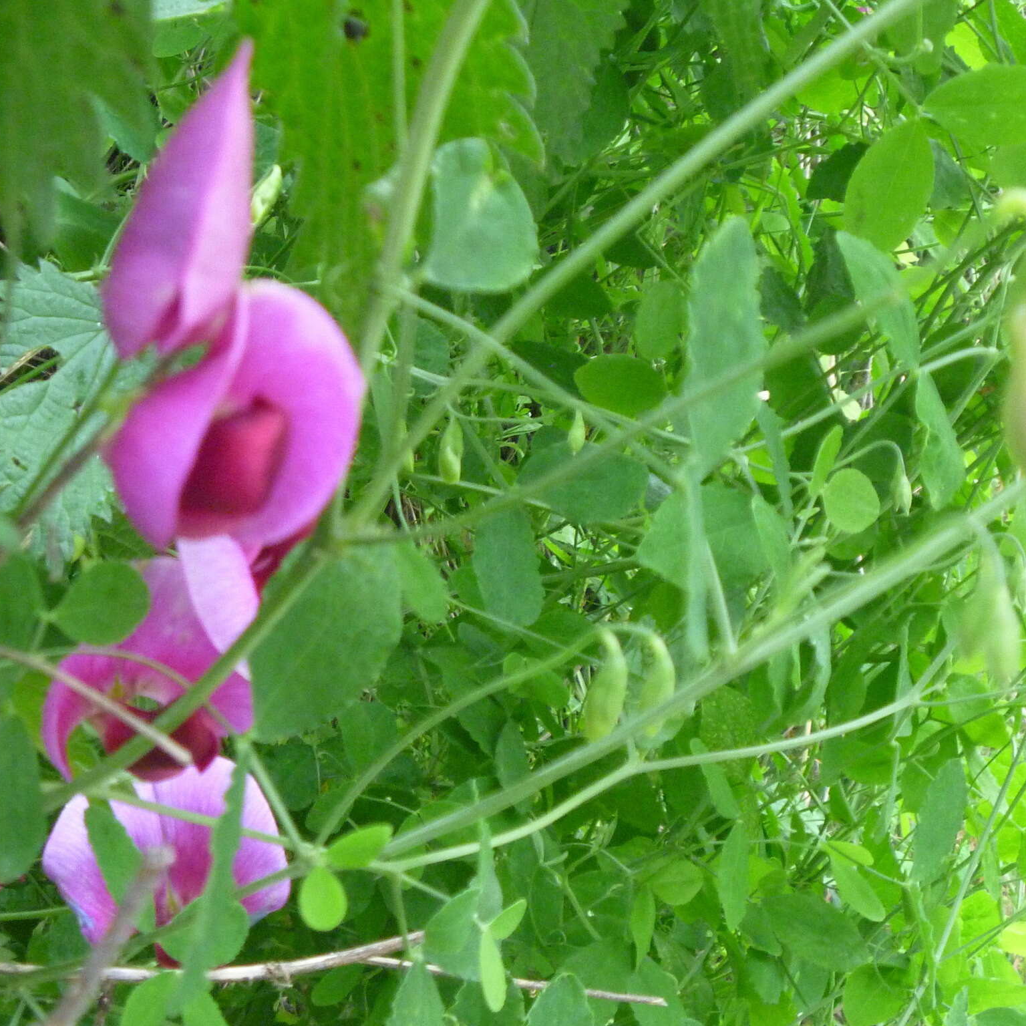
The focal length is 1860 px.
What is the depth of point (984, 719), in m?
0.304
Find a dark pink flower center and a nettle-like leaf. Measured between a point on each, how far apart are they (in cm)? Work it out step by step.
Dark pink flower center: at (233, 469), depth ≈ 12.8 cm
Nettle-like leaf: at (51, 403), depth ≈ 24.8 cm
Offset in the image plane ≈ 4.5 cm
Depth offset = 24.8 - 12.8 = 12.0 cm
Distance = √(offset in the image plane² + depth offset²) = √(4.5² + 12.0²) = 12.8 cm
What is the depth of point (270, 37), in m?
0.155
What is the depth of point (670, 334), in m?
0.264
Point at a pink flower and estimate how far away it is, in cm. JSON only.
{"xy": [187, 226], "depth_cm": 12.2}
